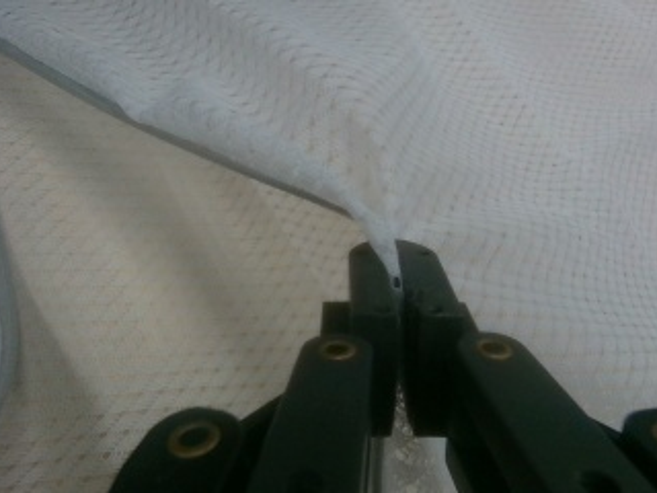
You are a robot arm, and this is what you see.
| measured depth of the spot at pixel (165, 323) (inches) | 6.4 |
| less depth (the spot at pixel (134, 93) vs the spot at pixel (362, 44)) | spot at pixel (134, 93) |
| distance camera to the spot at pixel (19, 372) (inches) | 5.7 |
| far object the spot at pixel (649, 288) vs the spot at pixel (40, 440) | spot at pixel (649, 288) |
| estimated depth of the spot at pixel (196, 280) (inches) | 6.6 |
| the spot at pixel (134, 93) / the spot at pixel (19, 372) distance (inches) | 3.9 |
